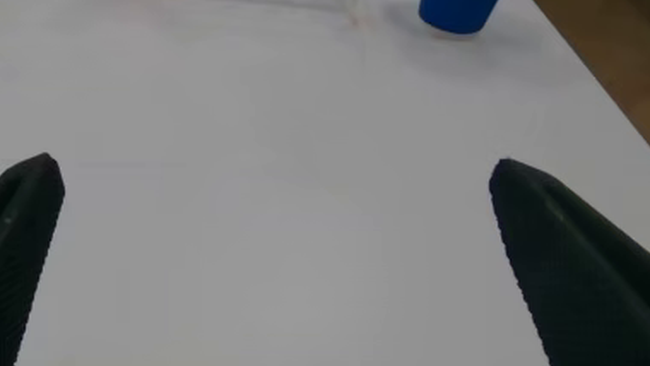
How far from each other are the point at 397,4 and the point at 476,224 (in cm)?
29.1

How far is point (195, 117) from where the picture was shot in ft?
1.209

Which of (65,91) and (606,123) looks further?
(606,123)

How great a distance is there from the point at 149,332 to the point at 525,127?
0.314 m

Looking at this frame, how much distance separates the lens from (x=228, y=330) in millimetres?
253

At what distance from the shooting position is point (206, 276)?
274mm

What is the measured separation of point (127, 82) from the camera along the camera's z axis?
382 mm

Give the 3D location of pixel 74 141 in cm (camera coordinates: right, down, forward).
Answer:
(-15.6, -2.6, 32.7)

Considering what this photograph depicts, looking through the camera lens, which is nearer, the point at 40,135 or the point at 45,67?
the point at 40,135

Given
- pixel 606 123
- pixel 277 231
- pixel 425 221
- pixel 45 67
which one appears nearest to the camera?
pixel 277 231

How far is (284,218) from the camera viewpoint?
31.5 centimetres

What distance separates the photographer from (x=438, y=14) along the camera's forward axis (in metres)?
0.506

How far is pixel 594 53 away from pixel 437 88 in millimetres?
2105

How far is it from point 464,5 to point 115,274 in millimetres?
371

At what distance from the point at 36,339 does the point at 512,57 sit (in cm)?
44.2

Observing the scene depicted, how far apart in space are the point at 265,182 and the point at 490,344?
14.9 centimetres

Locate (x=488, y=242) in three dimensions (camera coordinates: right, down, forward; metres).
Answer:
(0.091, 0.034, 0.335)

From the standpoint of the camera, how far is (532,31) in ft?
1.849

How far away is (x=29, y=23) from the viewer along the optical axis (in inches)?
16.52

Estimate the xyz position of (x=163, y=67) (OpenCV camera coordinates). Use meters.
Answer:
(-0.121, -0.087, 0.406)

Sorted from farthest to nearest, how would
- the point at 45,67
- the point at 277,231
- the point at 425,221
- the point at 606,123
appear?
1. the point at 606,123
2. the point at 45,67
3. the point at 425,221
4. the point at 277,231

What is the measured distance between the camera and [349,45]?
0.480 m

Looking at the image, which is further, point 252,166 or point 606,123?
point 606,123
